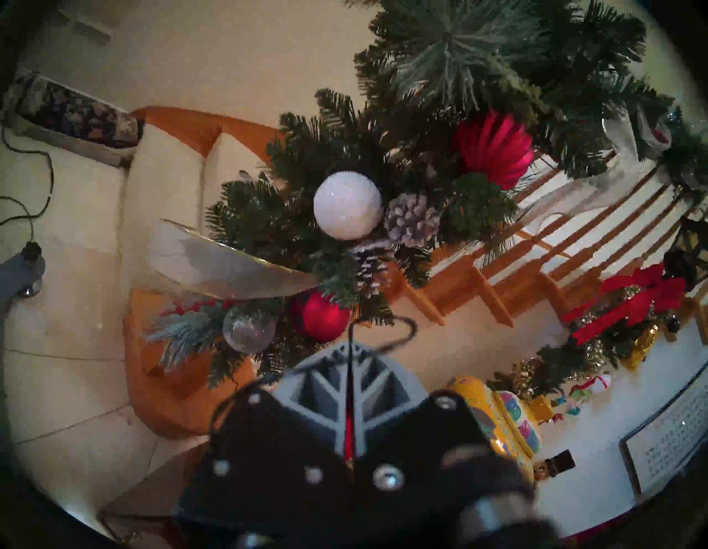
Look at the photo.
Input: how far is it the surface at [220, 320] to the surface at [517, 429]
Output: 40.5 centimetres
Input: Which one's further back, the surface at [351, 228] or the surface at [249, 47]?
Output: the surface at [249, 47]
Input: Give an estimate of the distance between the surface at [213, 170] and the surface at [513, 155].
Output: 132.9 centimetres
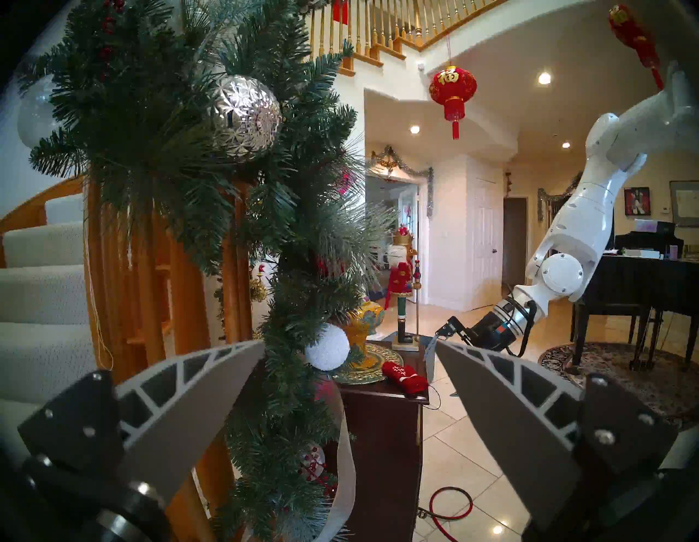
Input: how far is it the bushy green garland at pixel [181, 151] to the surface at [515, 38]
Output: 275.4 centimetres
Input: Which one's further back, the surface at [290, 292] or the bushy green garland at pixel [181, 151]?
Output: the surface at [290, 292]
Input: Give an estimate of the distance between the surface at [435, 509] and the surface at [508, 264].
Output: 491.8 centimetres
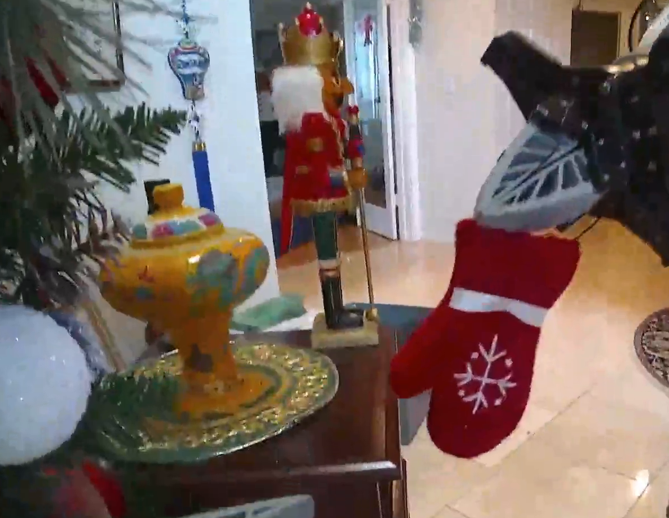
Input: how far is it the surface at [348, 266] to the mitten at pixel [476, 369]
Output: 345.7 centimetres
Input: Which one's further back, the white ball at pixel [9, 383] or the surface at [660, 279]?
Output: the surface at [660, 279]
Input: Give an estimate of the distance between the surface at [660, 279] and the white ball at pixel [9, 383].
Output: 349.3 centimetres
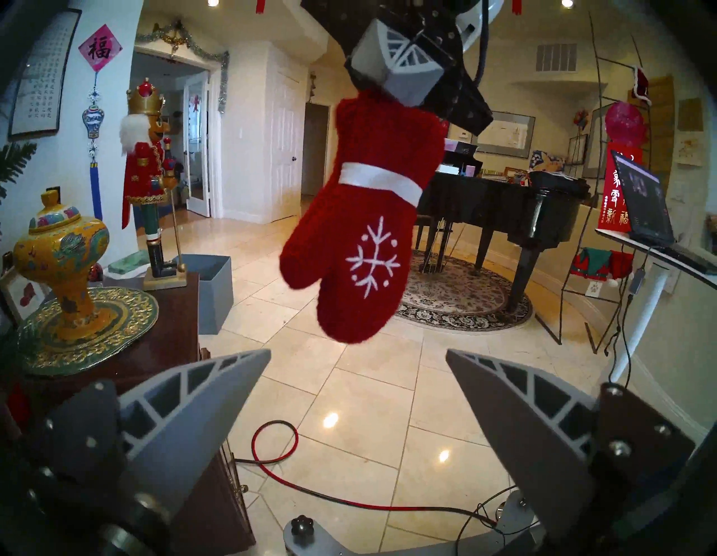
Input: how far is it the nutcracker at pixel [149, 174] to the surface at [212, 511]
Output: 66.2 centimetres
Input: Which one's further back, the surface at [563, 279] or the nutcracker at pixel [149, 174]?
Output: the surface at [563, 279]
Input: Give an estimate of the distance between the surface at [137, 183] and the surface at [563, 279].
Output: 338.3 centimetres
